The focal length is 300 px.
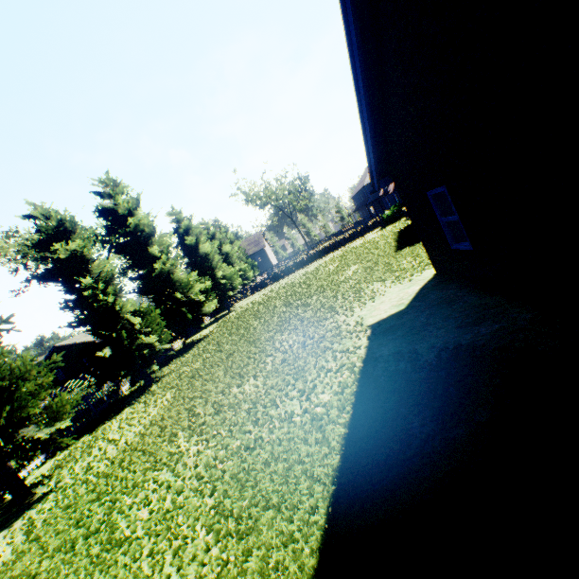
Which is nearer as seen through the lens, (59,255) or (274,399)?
(274,399)

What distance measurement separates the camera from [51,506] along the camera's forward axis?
7669mm

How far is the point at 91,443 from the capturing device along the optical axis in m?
11.5

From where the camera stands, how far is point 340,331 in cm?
884

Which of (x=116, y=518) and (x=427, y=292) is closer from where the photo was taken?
(x=116, y=518)

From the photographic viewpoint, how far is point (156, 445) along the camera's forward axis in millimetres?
7958

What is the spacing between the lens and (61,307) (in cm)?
1581

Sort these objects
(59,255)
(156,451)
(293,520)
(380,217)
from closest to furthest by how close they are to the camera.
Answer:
1. (293,520)
2. (156,451)
3. (59,255)
4. (380,217)

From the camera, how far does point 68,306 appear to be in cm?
1591

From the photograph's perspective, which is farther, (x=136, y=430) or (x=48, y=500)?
(x=136, y=430)

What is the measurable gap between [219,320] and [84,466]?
64.0ft

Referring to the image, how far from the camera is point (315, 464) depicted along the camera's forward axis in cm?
421

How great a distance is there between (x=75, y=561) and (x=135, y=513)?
98cm

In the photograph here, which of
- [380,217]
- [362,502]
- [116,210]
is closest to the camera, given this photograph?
[362,502]

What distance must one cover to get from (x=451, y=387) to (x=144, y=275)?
2252 centimetres

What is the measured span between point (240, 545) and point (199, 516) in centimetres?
121

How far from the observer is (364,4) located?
19.1 feet

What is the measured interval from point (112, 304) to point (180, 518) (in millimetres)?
13384

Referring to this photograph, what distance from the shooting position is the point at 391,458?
3.68 m

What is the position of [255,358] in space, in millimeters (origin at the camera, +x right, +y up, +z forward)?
(-1163, -2428, 10635)

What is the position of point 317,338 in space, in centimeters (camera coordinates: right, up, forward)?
(88, -152, 933)

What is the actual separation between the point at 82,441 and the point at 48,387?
275 cm

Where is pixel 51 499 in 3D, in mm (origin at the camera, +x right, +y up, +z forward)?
(-6287, -5563, 8080)
